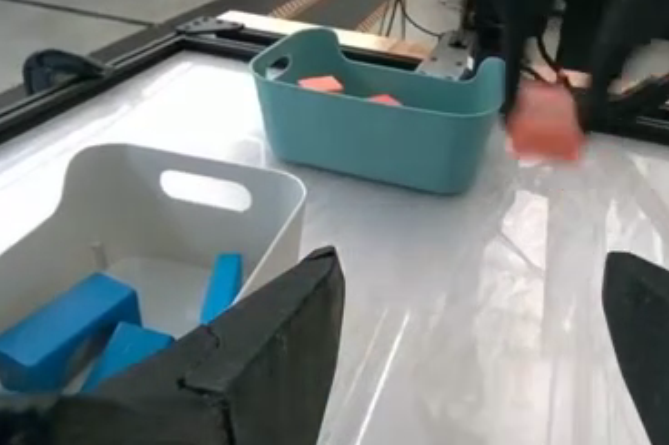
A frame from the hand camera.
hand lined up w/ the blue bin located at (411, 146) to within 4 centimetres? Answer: No.
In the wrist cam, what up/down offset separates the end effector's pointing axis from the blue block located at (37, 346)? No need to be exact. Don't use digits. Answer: Down: twelve centimetres.
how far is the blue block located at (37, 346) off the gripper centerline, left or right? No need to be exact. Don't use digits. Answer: Left: nineteen centimetres.
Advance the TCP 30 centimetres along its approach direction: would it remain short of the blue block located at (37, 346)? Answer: No.
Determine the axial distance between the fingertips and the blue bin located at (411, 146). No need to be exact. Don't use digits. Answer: Thirty-four centimetres.
